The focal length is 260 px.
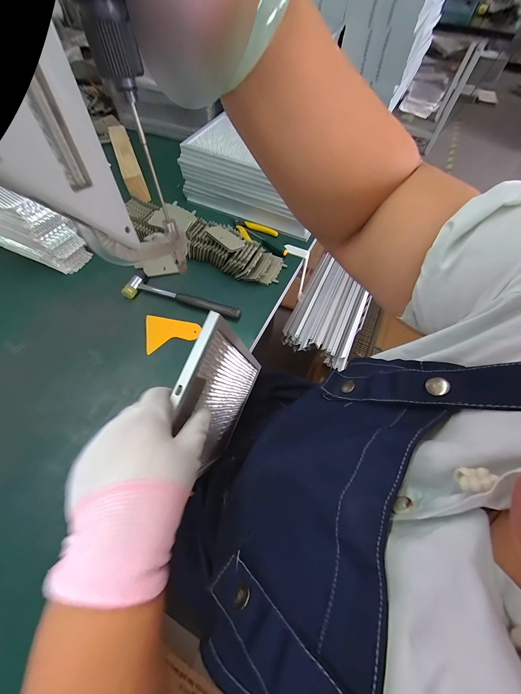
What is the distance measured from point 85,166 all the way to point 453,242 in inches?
9.57

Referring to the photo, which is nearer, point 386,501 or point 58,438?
point 386,501

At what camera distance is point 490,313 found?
6.57 inches

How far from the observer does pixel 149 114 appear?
81.8 centimetres

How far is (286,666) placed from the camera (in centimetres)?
13.4

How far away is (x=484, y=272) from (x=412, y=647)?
21.1 centimetres

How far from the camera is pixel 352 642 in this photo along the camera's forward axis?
0.432ft

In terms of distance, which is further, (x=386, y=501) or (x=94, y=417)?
(x=94, y=417)

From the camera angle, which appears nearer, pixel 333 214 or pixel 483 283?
pixel 483 283

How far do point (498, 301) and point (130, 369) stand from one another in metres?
0.486

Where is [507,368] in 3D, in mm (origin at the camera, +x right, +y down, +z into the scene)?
(150, 13, 157)

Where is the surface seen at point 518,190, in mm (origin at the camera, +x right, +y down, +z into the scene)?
(174, -106, 175)

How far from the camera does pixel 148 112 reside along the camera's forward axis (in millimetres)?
815

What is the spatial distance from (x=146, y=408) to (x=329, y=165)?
23.8 cm

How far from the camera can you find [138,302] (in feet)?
1.785

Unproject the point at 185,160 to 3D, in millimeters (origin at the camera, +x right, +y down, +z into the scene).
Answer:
(-179, -444, 614)

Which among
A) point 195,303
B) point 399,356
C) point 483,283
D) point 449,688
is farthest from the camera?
point 195,303

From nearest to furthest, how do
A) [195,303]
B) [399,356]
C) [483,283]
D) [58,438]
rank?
[483,283] < [399,356] < [58,438] < [195,303]

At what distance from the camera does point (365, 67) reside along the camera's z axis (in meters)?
0.796

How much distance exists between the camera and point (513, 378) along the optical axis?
0.152m

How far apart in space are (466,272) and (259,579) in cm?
25.3

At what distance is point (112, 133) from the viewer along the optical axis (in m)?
0.711

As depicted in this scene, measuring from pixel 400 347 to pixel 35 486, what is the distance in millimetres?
501
